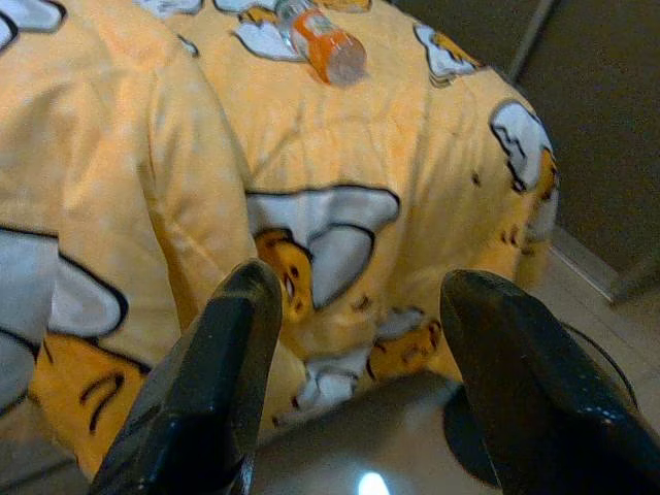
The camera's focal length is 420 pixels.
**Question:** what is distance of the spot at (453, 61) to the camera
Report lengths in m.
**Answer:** 0.562 meters

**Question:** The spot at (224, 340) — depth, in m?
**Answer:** 0.066 meters

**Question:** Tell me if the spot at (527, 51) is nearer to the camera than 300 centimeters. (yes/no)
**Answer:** Yes

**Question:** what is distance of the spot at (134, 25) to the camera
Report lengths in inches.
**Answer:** 14.0 inches

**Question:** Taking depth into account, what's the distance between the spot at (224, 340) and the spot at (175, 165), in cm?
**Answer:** 26.1 centimeters

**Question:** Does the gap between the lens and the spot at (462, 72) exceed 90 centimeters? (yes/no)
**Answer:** No

